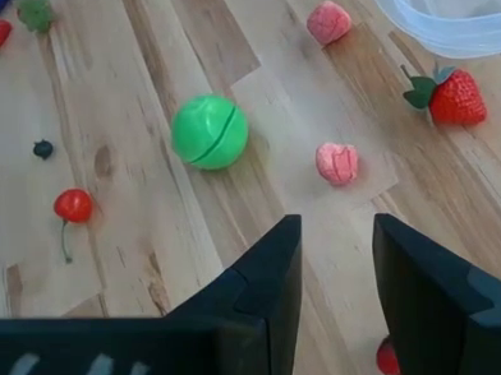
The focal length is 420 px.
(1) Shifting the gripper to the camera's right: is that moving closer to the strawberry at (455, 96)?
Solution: Yes
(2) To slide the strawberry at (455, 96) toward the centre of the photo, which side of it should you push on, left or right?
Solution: Right
